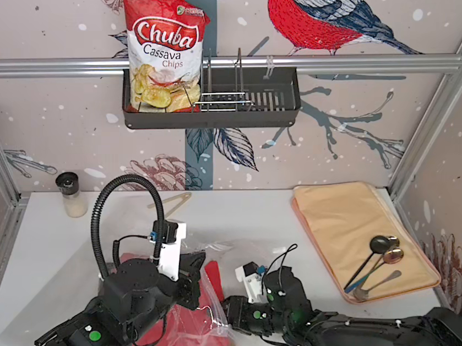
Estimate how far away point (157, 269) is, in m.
0.55
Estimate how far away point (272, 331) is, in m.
0.78
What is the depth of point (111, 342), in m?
0.54
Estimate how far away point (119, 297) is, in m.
0.51
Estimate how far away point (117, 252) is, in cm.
62.8
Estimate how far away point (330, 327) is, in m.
0.66
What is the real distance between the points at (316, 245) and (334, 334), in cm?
49.0
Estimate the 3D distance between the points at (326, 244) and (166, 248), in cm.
65.2
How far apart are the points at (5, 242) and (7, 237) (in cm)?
1.9
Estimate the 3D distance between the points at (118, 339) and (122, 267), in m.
0.11
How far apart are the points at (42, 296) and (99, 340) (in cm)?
48.9
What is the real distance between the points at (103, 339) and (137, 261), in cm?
11.2
